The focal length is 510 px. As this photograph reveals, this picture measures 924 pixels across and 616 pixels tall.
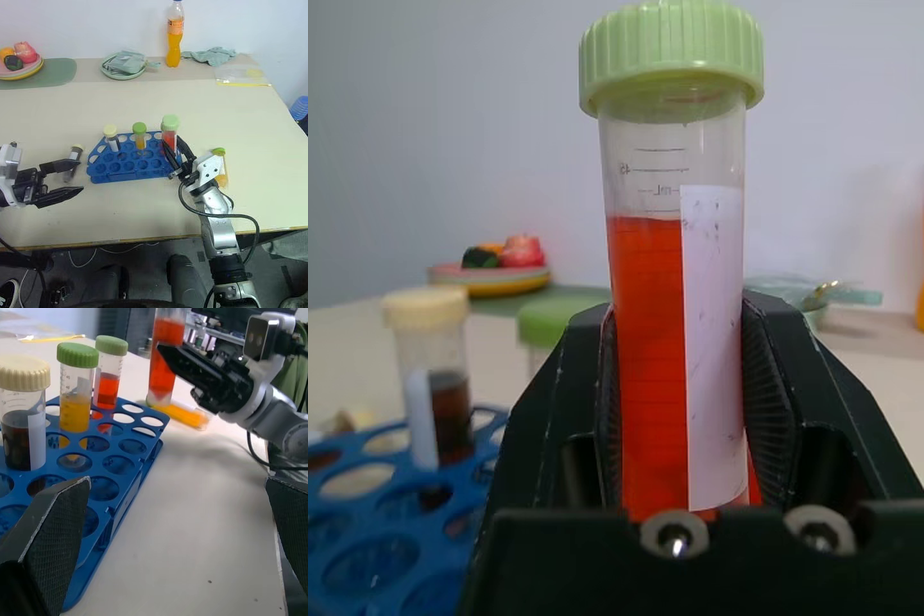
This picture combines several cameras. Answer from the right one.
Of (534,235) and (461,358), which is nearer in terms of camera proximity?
(461,358)

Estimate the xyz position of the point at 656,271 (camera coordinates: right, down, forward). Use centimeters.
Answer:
(0.7, -0.6, 8.5)

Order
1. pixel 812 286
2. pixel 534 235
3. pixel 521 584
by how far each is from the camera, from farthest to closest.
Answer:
pixel 534 235 → pixel 812 286 → pixel 521 584

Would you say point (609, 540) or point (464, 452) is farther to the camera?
point (464, 452)

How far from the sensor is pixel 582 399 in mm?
69

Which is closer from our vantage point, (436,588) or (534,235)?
(436,588)

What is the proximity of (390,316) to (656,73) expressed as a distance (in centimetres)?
15.9

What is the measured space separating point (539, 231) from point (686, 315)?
0.808m

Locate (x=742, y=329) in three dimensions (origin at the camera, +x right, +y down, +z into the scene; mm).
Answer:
(23, 4, 92)

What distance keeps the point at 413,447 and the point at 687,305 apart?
0.176 metres

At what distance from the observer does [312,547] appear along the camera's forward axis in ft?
0.564

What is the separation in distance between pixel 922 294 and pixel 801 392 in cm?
56.4

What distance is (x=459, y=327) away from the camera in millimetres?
208

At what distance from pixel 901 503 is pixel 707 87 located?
64mm

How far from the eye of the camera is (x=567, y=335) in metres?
0.084

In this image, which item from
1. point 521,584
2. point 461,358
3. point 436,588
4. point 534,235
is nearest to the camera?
point 521,584

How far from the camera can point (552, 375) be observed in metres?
0.075

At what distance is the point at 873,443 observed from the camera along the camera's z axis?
6.1 centimetres

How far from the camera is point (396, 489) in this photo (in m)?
0.200

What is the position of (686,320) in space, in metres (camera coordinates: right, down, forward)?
(0.012, 0.002, 0.086)

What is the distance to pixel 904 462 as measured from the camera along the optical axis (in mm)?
61

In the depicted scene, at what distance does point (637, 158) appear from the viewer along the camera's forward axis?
3.31 inches

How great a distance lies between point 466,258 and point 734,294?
751mm
